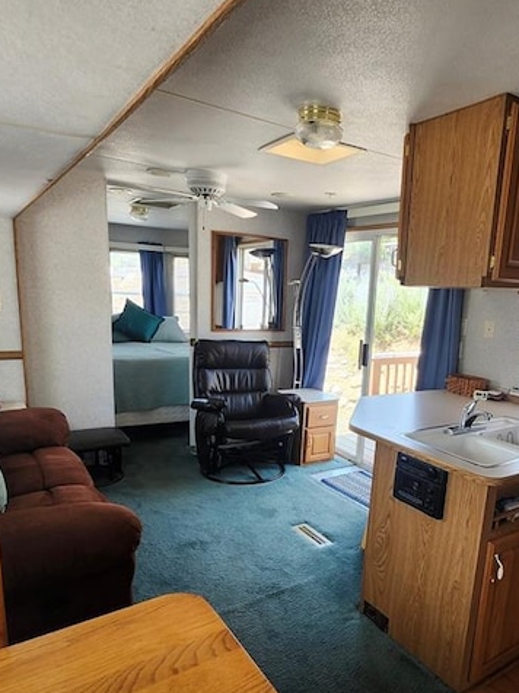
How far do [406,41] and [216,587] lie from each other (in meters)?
2.48

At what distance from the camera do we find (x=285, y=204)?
15.9 ft

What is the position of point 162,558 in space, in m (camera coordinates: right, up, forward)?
(-0.55, -1.25, 2.79)

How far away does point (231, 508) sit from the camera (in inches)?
136

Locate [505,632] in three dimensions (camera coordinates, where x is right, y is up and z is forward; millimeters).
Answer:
(1043, -1213, 1807)

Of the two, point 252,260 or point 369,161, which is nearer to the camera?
point 369,161

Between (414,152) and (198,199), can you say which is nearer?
(414,152)

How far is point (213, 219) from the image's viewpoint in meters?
4.87

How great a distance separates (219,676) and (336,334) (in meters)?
4.15

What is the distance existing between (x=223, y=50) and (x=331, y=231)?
3.26 metres

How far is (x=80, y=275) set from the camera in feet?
13.7

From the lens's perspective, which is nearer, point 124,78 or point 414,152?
point 124,78

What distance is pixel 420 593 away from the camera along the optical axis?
6.34 feet

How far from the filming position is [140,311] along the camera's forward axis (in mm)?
6681

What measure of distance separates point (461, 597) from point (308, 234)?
4092 millimetres

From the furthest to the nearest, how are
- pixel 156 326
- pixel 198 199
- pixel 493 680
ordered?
pixel 156 326, pixel 198 199, pixel 493 680

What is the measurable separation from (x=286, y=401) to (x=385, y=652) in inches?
96.4

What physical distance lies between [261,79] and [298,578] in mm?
2355

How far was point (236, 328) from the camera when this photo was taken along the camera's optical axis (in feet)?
16.9

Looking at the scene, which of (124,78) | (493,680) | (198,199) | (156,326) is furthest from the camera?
(156,326)

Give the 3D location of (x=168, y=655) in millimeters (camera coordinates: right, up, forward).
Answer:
(-184, -644, 966)

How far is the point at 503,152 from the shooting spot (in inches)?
71.7

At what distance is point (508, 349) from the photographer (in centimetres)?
285
